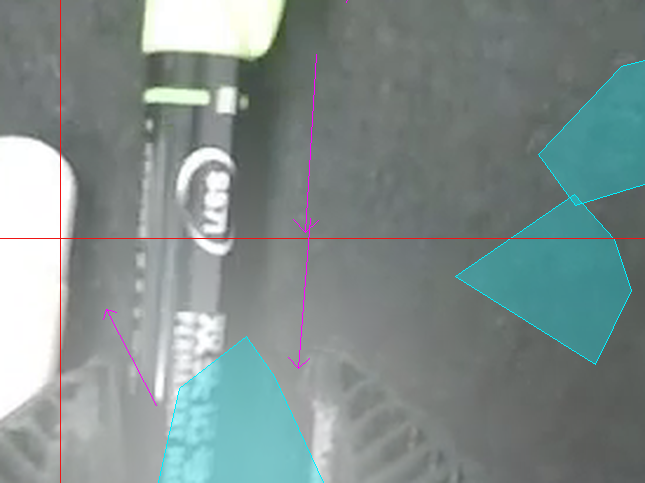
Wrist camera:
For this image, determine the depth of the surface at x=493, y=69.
0.125 m.

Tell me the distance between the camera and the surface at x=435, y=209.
0.125 m.

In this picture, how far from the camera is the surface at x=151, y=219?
0.116 m.

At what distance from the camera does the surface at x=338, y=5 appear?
0.123 m.

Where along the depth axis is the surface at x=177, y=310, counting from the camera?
0.116 m.

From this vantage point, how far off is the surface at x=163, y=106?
0.115 m.

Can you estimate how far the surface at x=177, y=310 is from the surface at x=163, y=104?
0.023 m.

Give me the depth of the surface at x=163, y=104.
0.115 m.

